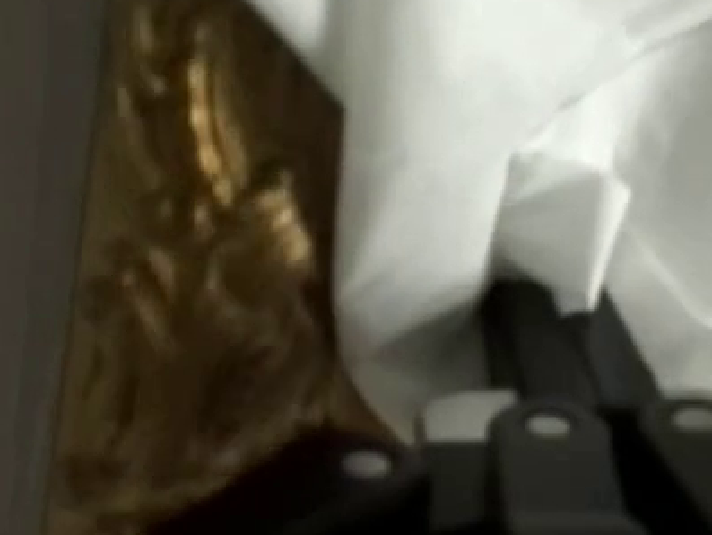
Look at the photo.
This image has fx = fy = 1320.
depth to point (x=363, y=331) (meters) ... 0.167
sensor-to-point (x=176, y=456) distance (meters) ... 0.187
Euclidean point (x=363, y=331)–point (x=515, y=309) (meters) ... 0.021
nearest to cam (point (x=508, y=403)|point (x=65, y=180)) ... point (x=508, y=403)
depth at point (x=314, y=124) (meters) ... 0.171
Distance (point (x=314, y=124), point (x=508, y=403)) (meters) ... 0.051
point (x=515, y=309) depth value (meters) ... 0.157
